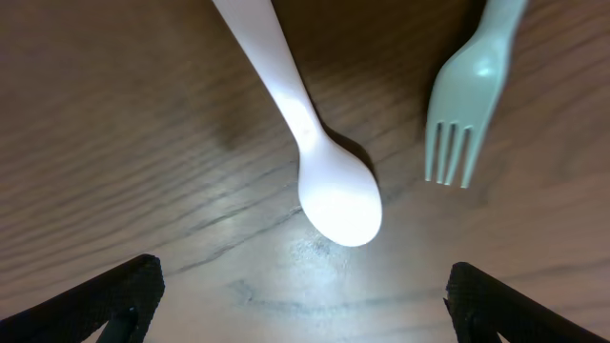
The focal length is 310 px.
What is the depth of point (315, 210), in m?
0.139
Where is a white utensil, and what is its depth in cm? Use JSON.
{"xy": [339, 198], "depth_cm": 13.7}
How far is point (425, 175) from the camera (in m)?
0.138
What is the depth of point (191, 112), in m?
0.130
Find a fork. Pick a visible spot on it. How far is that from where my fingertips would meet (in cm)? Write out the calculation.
Where the fingertips would meet: at (301, 283), depth ~ 9.5 cm
Fork: at (469, 84), depth ~ 11.9 cm
Ahead = object depth - fingertip depth = 11.9 - 9.5 = 2.4 cm
Right of the fingertips ~ 6.5 cm
Down from the fingertips ~ -6.8 cm
Distance = sqrt(ahead**2 + right**2 + down**2) = sqrt(2.4**2 + 6.5**2 + (-6.8)**2) = 9.7 cm
